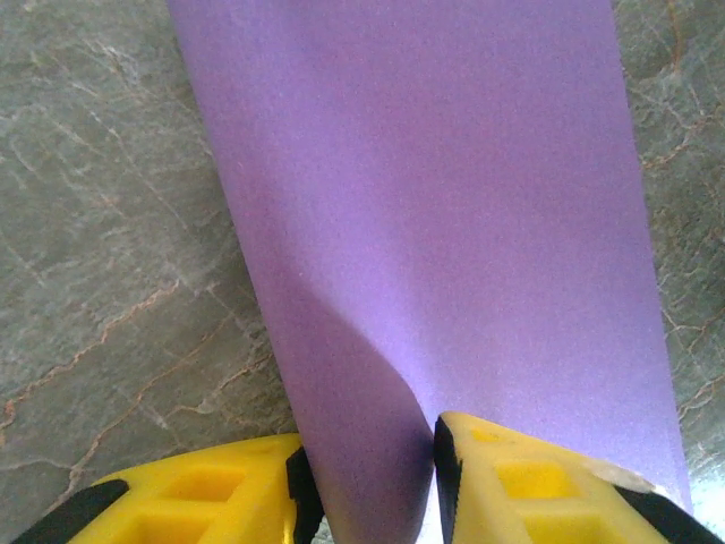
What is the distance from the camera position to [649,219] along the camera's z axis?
0.341ft

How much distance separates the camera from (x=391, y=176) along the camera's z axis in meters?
0.09

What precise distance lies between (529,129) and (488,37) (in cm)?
2.0

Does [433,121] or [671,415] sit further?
[671,415]

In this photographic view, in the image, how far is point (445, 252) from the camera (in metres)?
0.09

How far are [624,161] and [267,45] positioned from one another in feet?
0.27

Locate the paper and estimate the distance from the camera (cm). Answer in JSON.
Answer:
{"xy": [453, 227], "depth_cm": 9.2}

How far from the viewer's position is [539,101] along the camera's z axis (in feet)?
0.30

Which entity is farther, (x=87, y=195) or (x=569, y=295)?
(x=569, y=295)

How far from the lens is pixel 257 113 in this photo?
0.08 meters

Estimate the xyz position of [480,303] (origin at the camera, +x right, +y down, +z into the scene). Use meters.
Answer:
(0.026, 0.006, 0.095)

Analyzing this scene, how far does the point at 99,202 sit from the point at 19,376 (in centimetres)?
3.4

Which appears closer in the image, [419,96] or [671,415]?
[419,96]

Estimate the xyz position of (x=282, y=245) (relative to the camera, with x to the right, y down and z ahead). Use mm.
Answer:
(-13, -5, 80)

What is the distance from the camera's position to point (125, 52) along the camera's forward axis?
76mm

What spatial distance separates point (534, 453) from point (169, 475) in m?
0.06

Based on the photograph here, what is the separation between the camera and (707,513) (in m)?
0.12

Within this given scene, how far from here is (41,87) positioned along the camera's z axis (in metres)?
0.07
